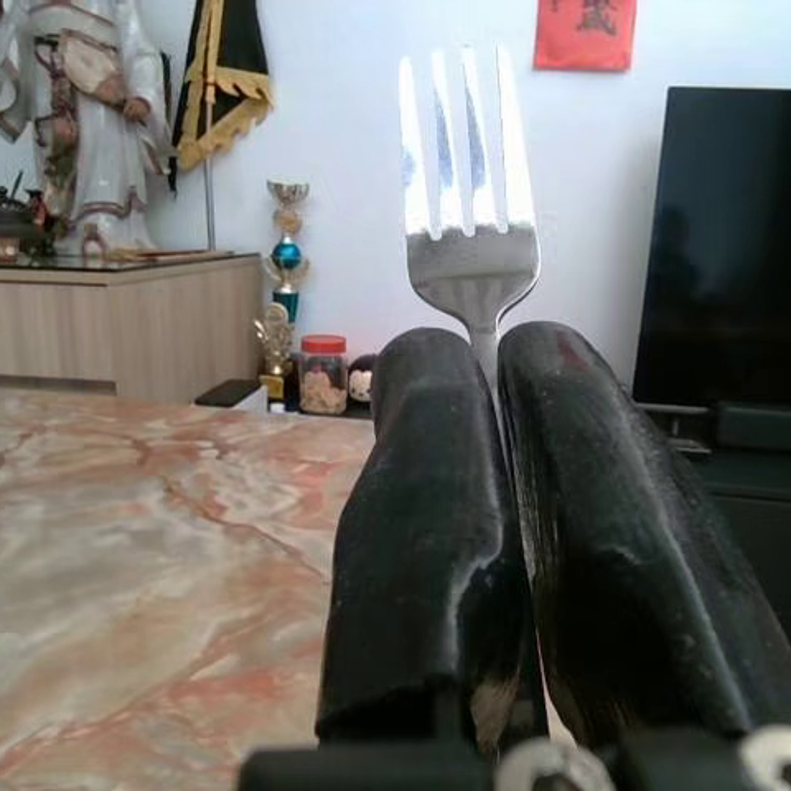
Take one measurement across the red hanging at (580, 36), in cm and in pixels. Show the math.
Real size ≈ 19.3 cm
Endpoints: (536, 36), (633, 36)
Size in the image = 633 - 536 = 97 px
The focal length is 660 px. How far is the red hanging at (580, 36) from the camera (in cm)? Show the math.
Depth = focal length * real size / size in the image = 660 * 19.3 / 97 = 131.3 cm
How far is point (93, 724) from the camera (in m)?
0.341
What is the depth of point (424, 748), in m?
0.063
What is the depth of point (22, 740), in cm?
32.9
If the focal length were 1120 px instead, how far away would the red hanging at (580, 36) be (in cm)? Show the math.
Depth = focal length * real size / size in the image = 1120 * 19.3 / 97 = 222.8 cm
